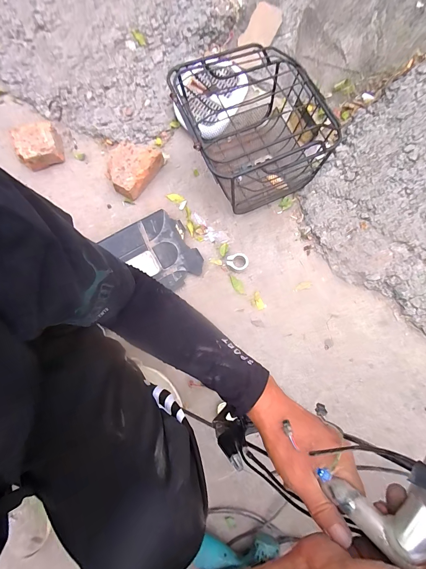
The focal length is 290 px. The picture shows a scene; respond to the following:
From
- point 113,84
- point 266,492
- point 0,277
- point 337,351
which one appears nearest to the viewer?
point 0,277

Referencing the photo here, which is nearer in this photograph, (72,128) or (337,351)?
(337,351)

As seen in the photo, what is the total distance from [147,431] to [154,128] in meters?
0.811

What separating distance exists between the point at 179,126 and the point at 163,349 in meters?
0.742

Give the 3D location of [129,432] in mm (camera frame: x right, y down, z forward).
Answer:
(-86, 152, 298)

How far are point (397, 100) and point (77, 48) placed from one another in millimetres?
899

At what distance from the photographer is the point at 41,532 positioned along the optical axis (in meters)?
0.556

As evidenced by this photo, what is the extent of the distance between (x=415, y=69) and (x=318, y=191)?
0.388 m

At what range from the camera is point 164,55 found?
32.80 inches

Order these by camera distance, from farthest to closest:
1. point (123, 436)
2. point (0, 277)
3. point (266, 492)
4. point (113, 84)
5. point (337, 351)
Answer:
point (113, 84) > point (337, 351) > point (266, 492) > point (123, 436) > point (0, 277)

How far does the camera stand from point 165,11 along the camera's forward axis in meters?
0.827

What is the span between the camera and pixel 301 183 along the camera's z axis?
0.758 metres

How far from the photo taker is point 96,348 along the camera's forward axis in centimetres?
38.9

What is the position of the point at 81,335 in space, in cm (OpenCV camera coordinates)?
(-18.6, 7.2, 40.8)

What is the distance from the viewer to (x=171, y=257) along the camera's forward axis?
72.6 centimetres

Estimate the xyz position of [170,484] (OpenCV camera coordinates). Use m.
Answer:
(-0.039, 0.185, 0.268)

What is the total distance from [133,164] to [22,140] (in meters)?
0.317

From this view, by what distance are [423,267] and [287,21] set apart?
781 mm

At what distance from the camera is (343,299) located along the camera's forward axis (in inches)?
26.94

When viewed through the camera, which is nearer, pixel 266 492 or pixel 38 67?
pixel 266 492

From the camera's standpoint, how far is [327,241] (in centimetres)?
71.0

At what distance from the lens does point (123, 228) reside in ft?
2.502

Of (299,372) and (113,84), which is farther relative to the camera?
(113,84)
